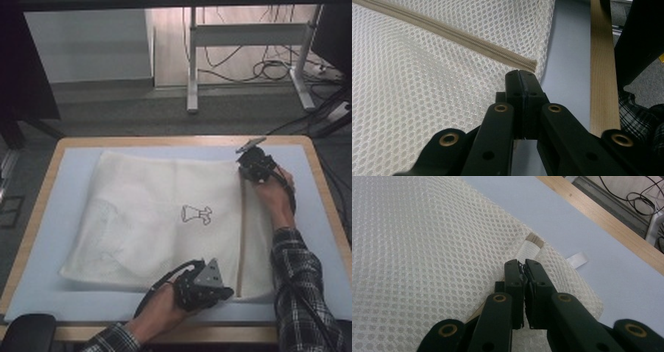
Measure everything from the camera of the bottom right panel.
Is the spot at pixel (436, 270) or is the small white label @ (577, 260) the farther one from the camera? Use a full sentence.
Of the pair the spot at pixel (436, 270) and the small white label @ (577, 260), the one farther out is the small white label @ (577, 260).
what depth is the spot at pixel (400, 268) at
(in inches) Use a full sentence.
The depth of the spot at pixel (400, 268) is 3 in.
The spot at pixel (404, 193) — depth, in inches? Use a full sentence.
Seen from the camera, the spot at pixel (404, 193) lies at a depth of 4 in.
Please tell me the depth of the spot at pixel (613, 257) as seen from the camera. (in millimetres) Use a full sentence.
The z-distance from the camera to the spot at pixel (613, 257) is 152 mm.
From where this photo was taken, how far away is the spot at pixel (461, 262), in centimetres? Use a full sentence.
The estimated depth of the spot at pixel (461, 262) from the camera is 9 cm.
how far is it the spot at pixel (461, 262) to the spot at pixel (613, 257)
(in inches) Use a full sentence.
The real-world distance between the spot at pixel (461, 262) and the spot at pixel (613, 257) is approximately 6 in.
